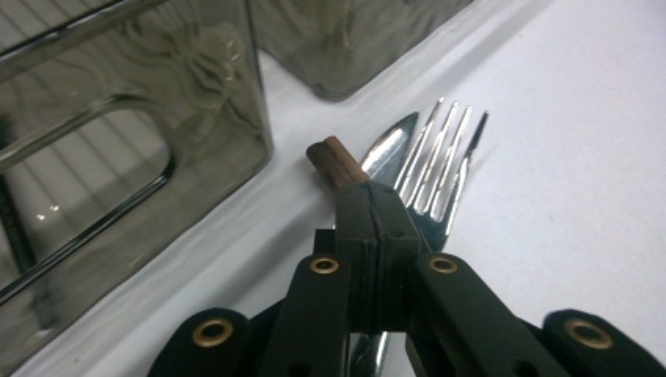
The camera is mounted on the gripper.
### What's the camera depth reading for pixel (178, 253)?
~11.7 centimeters.

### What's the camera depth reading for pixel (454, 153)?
~13.9 centimeters.

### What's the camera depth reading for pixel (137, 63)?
~6.5 centimeters.

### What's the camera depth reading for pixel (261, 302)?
~11.1 centimeters.

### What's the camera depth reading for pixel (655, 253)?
~12.4 centimeters.

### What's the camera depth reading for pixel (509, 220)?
~12.7 centimeters.

